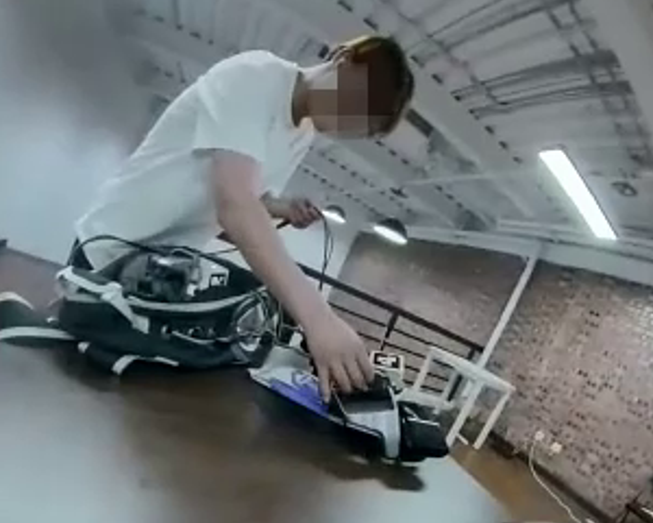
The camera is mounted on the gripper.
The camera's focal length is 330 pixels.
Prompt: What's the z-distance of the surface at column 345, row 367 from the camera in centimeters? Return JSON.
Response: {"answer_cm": 48.6}

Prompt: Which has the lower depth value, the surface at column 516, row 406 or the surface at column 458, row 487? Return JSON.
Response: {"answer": "surface at column 458, row 487"}

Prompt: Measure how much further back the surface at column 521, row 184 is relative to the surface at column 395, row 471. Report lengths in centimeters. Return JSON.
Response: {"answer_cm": 298.7}

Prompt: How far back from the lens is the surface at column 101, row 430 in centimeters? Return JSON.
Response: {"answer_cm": 30.6}

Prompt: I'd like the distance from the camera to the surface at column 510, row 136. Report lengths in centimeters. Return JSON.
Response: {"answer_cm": 304.6}

